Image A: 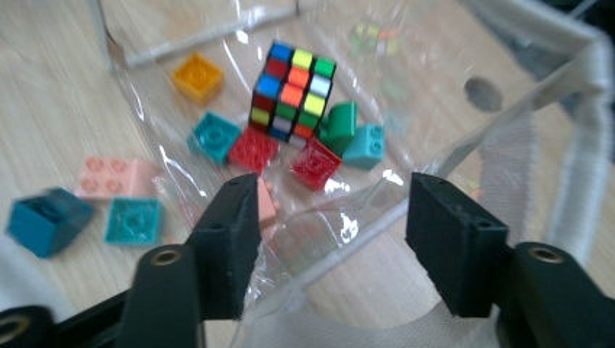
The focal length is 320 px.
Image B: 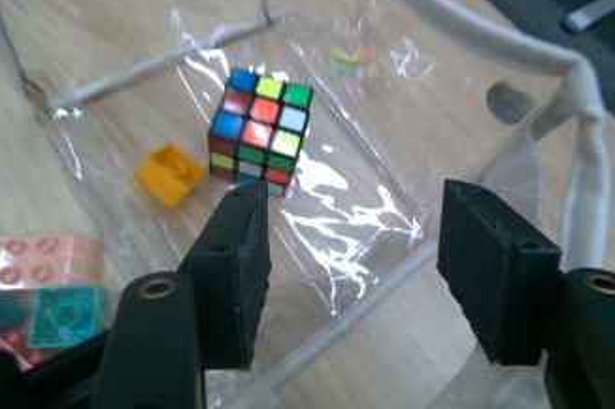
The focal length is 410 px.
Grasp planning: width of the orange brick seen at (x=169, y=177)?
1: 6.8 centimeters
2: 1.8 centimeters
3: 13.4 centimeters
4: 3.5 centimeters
4: 3.5 centimeters
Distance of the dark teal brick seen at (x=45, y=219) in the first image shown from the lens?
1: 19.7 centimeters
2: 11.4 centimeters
1: 19.7 centimeters
